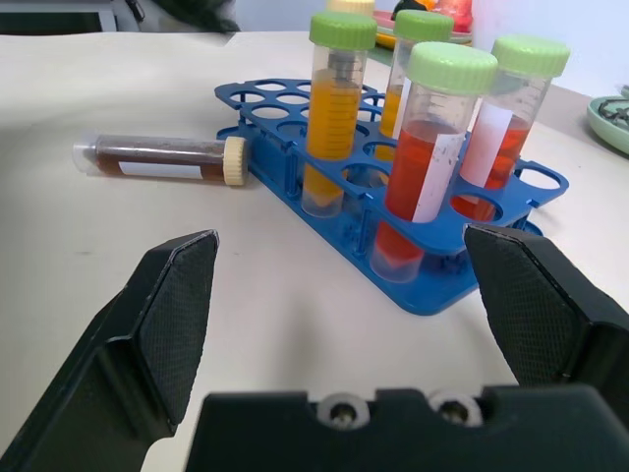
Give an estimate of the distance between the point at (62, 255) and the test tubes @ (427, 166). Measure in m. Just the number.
0.194
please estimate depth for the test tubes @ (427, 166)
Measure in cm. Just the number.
16.9
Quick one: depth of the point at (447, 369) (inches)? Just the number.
6.7
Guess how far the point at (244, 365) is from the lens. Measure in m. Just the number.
0.164
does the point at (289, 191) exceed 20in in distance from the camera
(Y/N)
N.
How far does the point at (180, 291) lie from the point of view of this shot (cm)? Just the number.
7.6
